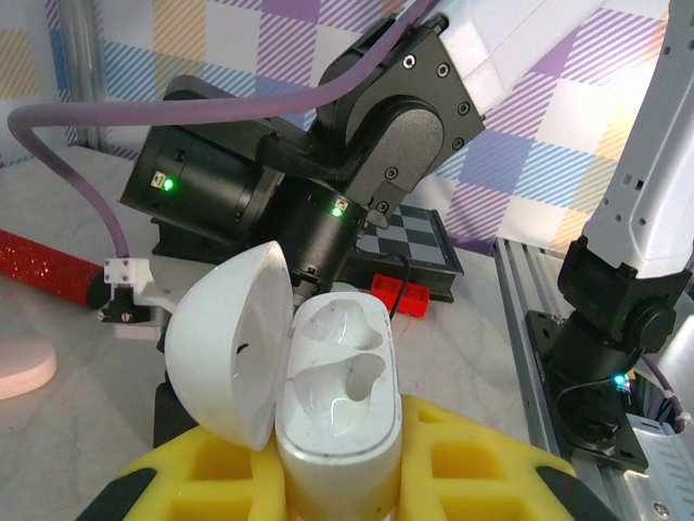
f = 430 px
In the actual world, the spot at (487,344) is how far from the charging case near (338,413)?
0.420 meters.
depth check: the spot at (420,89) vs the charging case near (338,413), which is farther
The spot at (420,89).
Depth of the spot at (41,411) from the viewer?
0.295 meters.
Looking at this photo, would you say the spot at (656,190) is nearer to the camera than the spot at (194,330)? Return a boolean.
False
